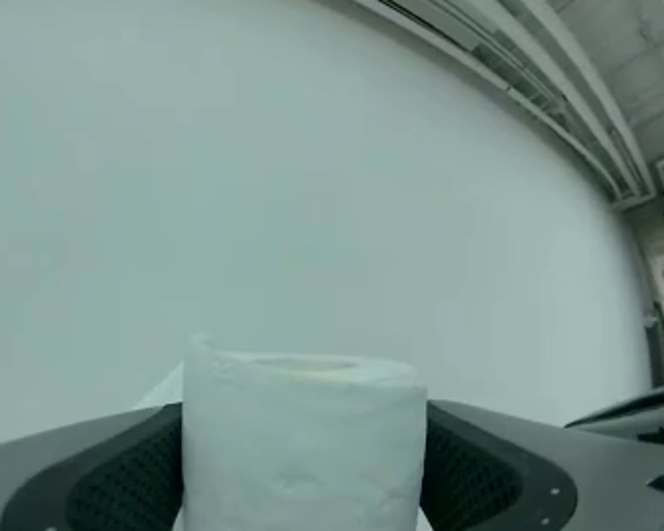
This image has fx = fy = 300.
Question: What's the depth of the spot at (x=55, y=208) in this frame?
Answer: Approximately 37.0 centimeters

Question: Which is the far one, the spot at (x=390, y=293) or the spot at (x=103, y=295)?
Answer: The spot at (x=390, y=293)

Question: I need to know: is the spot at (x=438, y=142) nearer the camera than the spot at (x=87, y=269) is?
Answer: No

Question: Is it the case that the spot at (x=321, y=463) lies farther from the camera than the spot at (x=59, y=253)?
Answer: No

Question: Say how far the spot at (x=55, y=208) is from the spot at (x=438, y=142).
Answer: Approximately 107.0 centimeters

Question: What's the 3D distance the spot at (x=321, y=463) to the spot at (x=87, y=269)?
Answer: Approximately 48.2 centimeters

